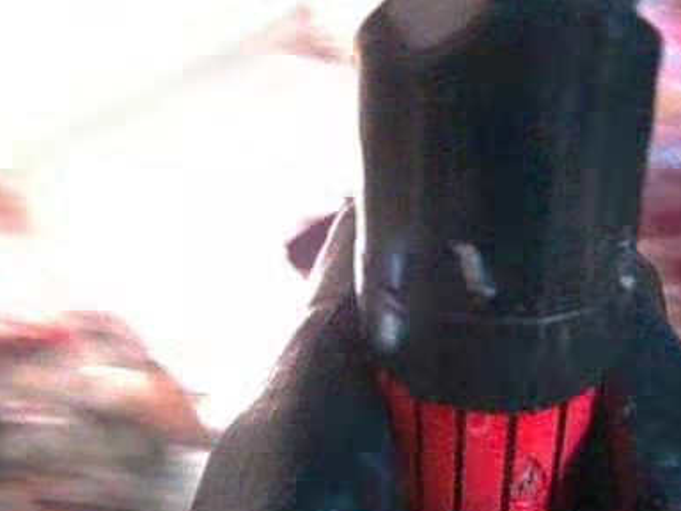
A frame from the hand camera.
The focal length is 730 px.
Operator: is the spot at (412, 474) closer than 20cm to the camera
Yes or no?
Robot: Yes.
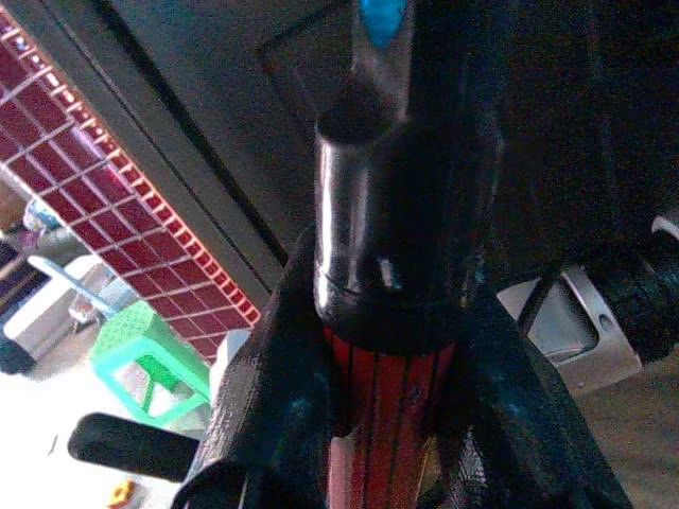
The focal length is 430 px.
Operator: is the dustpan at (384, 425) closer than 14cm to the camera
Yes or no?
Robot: Yes.
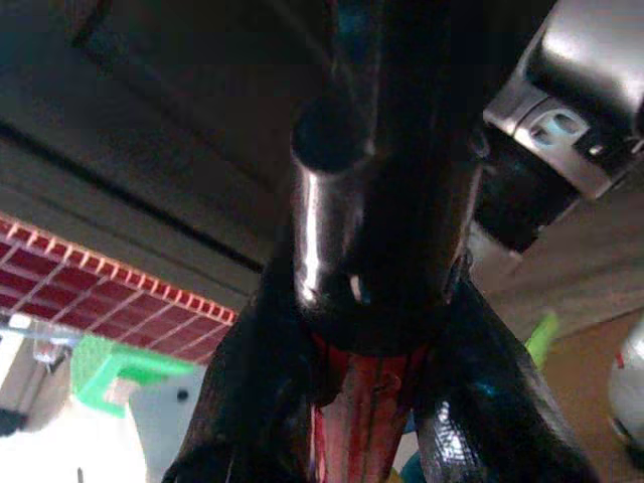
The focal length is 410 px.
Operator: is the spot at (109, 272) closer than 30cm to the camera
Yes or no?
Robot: No.
